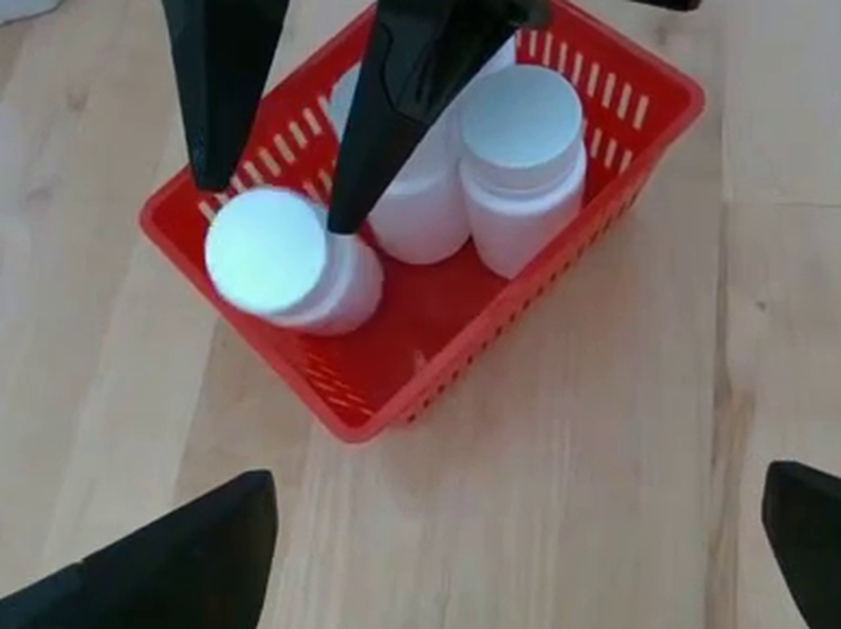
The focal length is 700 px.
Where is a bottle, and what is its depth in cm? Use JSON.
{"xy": [524, 111], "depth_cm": 19.8}
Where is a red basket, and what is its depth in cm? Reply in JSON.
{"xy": [366, 377], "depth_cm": 25.6}
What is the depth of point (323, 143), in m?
0.260
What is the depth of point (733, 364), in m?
0.241
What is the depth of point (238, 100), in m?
0.193
